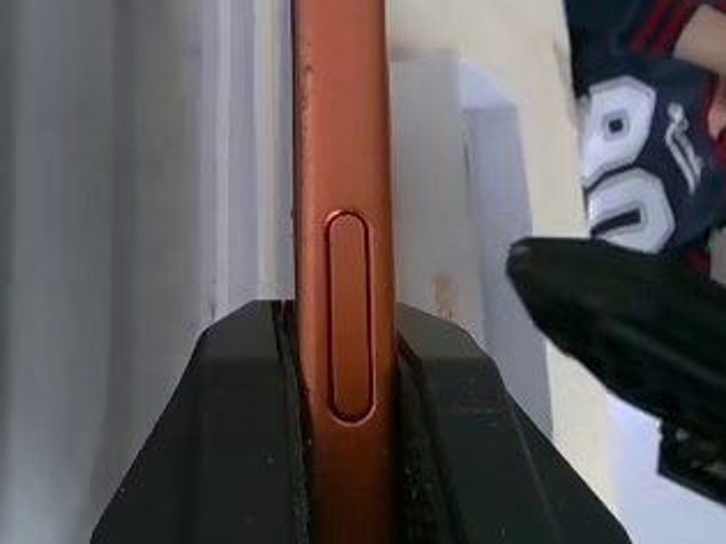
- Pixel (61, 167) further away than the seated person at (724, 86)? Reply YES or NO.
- NO
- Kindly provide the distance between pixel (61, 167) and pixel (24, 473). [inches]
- 2 in
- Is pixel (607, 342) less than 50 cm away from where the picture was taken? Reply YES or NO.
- YES
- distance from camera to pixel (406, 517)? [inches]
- 3 in
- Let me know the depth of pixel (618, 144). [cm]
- 104 cm
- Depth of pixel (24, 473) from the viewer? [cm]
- 14 cm
